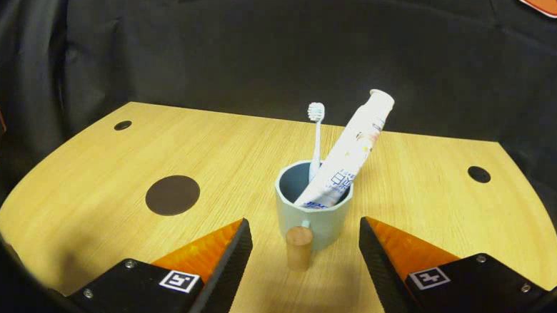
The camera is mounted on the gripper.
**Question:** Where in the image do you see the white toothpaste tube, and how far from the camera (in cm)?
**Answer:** (350, 150), 20.7 centimetres

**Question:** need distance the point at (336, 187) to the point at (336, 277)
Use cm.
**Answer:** around 12.4 centimetres

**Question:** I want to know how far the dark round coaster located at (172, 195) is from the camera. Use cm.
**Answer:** around 33.3 centimetres

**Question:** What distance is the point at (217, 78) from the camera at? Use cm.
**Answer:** around 47.6 centimetres

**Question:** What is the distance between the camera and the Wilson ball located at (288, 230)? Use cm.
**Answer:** The camera can't see the Wilson ball from here.

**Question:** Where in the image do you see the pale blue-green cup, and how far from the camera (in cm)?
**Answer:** (313, 216), 19.8 centimetres

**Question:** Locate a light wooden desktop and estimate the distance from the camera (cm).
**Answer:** (428, 196), 29.7 centimetres

